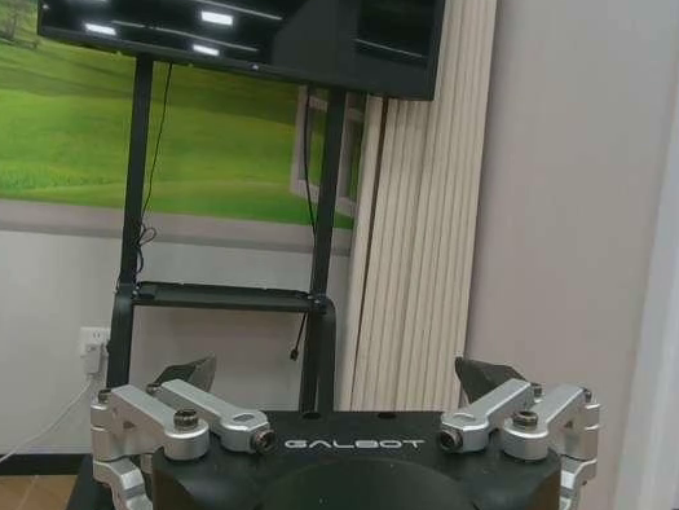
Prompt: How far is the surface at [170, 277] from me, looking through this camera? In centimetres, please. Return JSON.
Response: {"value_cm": 143}

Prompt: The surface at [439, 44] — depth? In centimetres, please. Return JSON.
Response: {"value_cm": 133}

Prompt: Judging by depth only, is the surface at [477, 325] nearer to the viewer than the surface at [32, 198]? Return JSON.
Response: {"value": false}

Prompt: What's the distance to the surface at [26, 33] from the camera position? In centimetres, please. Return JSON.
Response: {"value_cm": 125}

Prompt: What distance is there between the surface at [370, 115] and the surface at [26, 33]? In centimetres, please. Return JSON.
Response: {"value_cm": 93}

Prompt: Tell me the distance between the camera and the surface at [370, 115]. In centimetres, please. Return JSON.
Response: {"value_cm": 141}

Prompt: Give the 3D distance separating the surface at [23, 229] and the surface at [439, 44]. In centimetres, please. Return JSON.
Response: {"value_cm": 121}

